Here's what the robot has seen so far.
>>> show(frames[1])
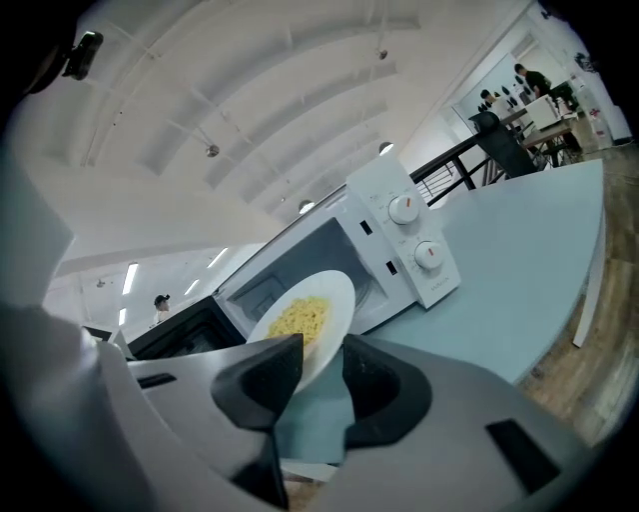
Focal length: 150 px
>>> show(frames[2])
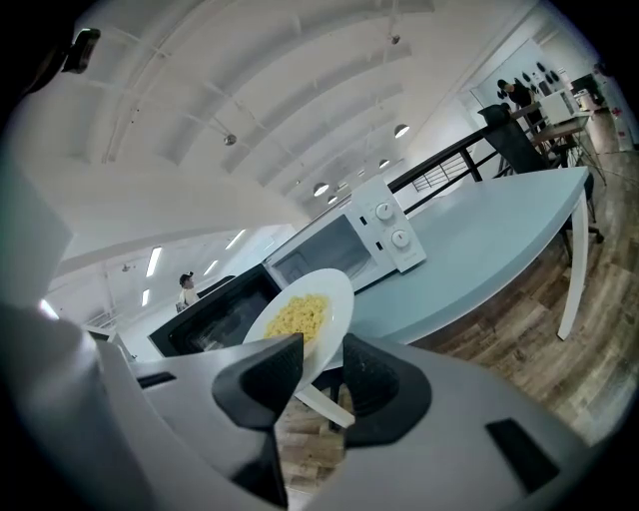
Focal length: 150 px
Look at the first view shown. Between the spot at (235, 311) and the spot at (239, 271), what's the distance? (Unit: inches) 3.9 inches
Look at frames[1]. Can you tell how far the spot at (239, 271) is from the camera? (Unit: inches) 10.6 inches
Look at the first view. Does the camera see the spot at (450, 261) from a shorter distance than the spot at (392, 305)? Yes
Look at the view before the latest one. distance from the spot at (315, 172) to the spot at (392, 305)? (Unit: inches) 207.7 inches
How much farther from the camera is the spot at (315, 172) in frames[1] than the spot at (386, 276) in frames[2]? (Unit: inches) 163.6 inches
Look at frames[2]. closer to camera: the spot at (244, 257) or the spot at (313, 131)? The spot at (313, 131)
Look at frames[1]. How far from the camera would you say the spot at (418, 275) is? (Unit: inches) 8.1 inches
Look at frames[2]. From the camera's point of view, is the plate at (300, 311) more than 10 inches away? No
